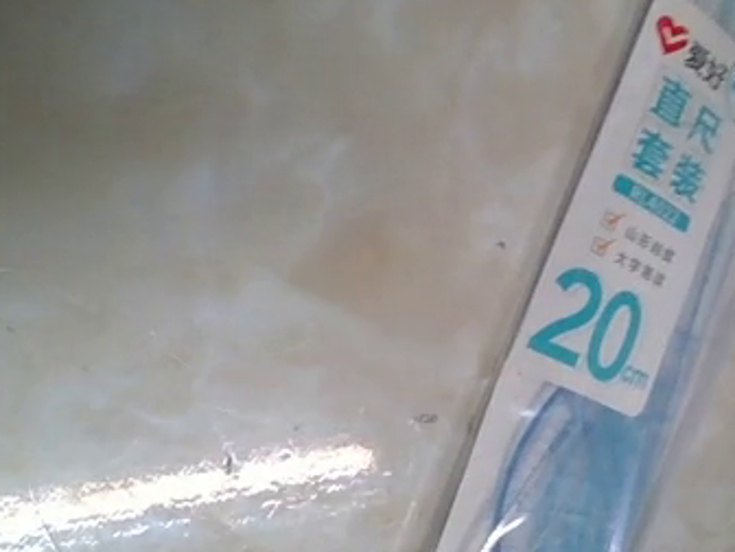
The point at x=622, y=305 has a depth from the camera of 23.4 centimeters.
Looking through the camera, the point at x=714, y=299 is about 25.5 centimeters away.
The range from the camera to the point at x=200, y=342 is 18.0 centimeters.
The distance from the camera to the point at x=1, y=331 is 16.1 centimeters.
The point at x=1, y=331 lies at a distance from the point at x=622, y=305 of about 15.5 centimeters.
The distance from the camera to the point at x=217, y=253 is 17.9 centimeters.
